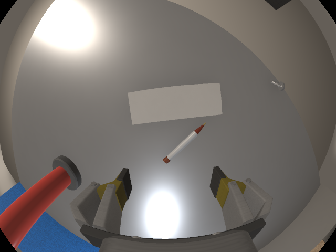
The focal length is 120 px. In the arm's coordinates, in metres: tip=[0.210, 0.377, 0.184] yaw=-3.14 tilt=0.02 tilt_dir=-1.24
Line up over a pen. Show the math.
Pen: pixel (183, 144)
Going straight down, the gripper lands at: (169, 144)
Gap right in the image ≈ 0.022 m
Gap up in the image ≈ 0.003 m
Image right, in the arm's axes = (cos(yaw), sin(yaw)) = (cos(-3.14), sin(-3.14)) = (-1.000, -0.002)
Image up, in the arm's axes = (-sin(yaw), cos(yaw)) = (0.002, -1.000)
Move = gap right · image right + gap up · image up = 0.022 · (-1.000, -0.002) + 0.003 · (0.002, -1.000) = (-0.022, -0.003) m
Goal = tip + move = (0.210, 0.377) + (-0.022, -0.003) = (0.188, 0.374) m
Length of the move = √((-0.022)² + (-0.003)²) = 0.022 m
Lined up to begin with (within 0.02 m)? 0.022 ≥ 0.02, so no
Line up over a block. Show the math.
Block: pixel (175, 103)
Going straight down, the gripper lands at: (169, 144)
Gap right in the image ≈ 0.007 m
Gap up in the image ≈ 0.068 m
Image right, in the arm's axes = (cos(yaw), sin(yaw)) = (cos(-3.14), sin(-3.14)) = (-1.000, -0.002)
Image up, in the arm's axes = (-sin(yaw), cos(yaw)) = (0.002, -1.000)
Move = gap right · image right + gap up · image up = 0.007 · (-1.000, -0.002) + 0.068 · (0.002, -1.000) = (-0.007, -0.068) m
Goal = tip + move = (0.210, 0.377) + (-0.007, -0.068) = (0.203, 0.309) m
Length of the move = √((-0.007)² + (-0.068)²) = 0.068 m
Lined up to begin with (within 0.02 m)? 0.068 ≥ 0.02, so no
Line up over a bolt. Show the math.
Bolt: pixel (280, 84)
Going straight down, the gripper lands at: (169, 144)
Gap right in the image ≈ 0.229 m
Gap up in the image ≈ 0.120 m
Image right, in the arm's axes = (cos(yaw), sin(yaw)) = (cos(-3.14), sin(-3.14)) = (-1.000, -0.002)
Image up, in the arm's axes = (-sin(yaw), cos(yaw)) = (0.002, -1.000)
Move = gap right · image right + gap up · image up = 0.229 · (-1.000, -0.002) + 0.120 · (0.002, -1.000) = (-0.229, -0.120) m
Goal = tip + move = (0.210, 0.377) + (-0.229, -0.120) = (-0.019, 0.257) m
Length of the move = √((-0.229)² + (-0.120)²) = 0.259 m
Lined up to begin with (within 0.02 m)? 0.259 ≥ 0.02, so no
